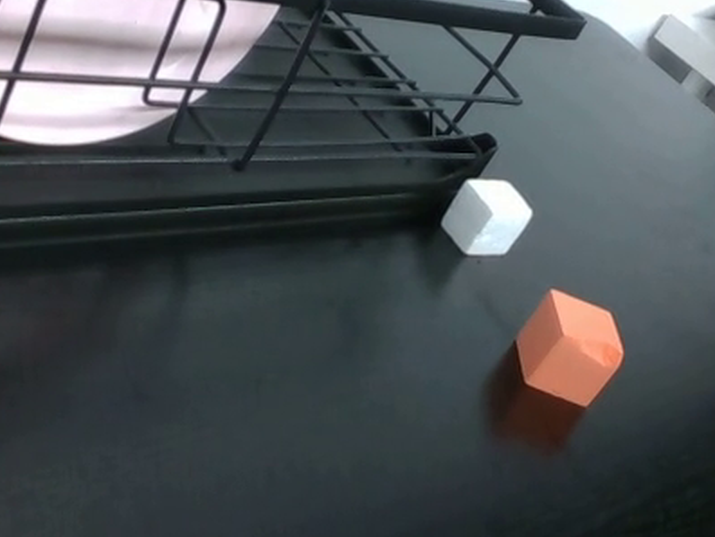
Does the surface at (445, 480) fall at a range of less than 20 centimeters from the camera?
Nope.

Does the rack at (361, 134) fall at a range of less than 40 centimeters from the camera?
Nope.

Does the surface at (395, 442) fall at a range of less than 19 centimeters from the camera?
Nope.

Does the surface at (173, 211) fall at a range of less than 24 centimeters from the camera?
Nope.

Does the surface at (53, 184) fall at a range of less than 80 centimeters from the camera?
Yep.

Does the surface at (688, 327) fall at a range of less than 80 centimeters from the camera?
Yep.

